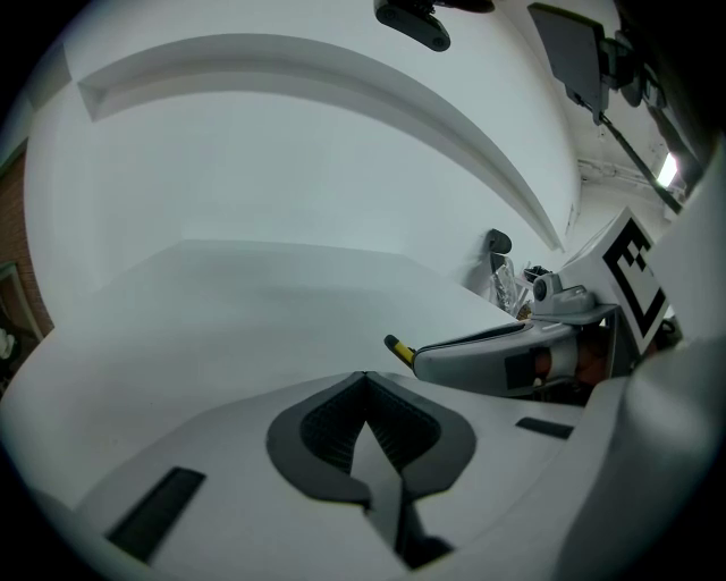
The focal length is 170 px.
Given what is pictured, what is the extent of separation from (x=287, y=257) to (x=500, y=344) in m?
0.52

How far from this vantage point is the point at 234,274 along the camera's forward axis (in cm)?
32.0

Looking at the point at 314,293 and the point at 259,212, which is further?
the point at 259,212

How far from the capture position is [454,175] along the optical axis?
2.487 ft

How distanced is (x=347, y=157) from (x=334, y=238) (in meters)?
0.33

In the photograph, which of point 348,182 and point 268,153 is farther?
point 348,182

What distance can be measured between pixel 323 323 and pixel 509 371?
22.3 centimetres

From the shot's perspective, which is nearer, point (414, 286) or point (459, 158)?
point (414, 286)

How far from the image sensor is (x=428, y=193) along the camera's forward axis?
2.476 ft

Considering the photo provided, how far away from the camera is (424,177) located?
71.2 centimetres

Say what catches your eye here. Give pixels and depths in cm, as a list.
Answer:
- utility knife (397, 347): 13.4 cm

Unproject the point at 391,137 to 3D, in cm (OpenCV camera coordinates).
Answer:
(12.3, -64.4, 57.8)

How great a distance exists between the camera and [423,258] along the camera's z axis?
0.92 meters

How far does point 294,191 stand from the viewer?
557 millimetres

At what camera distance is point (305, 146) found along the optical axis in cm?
49.6

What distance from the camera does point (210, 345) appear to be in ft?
0.51

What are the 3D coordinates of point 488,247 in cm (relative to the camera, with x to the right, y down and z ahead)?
(94.9, -31.7, 110.8)

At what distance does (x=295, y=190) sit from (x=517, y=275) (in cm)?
210.2
